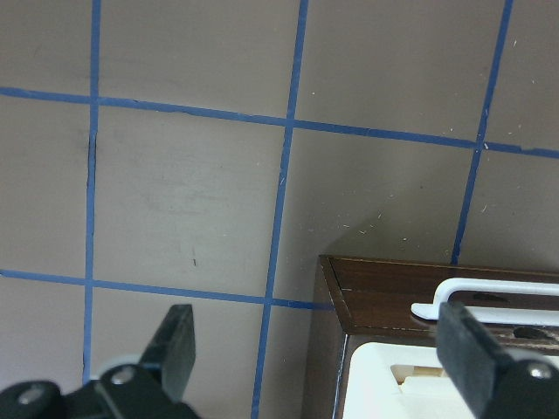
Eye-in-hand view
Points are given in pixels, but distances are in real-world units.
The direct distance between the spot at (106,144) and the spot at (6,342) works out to 309 millimetres.
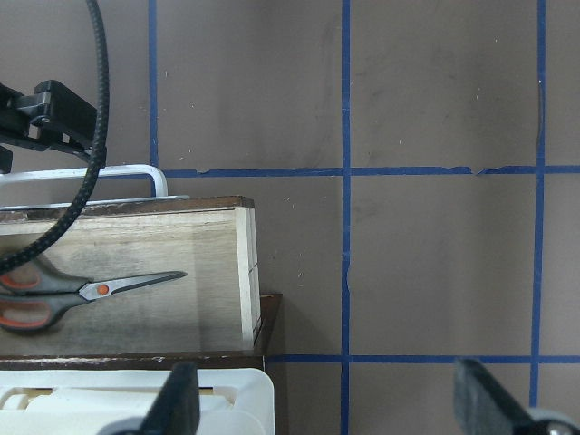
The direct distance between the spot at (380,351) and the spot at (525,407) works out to 200 millimetres.
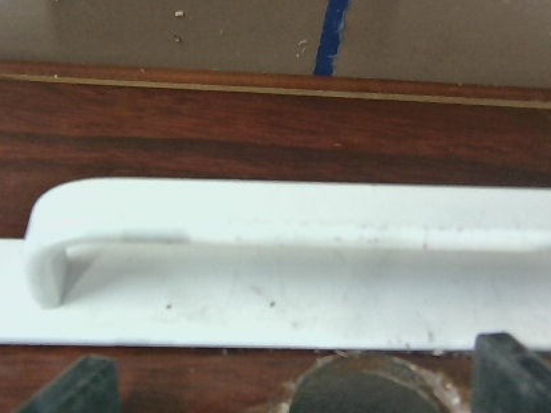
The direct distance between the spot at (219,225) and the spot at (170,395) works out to 44 millimetres.
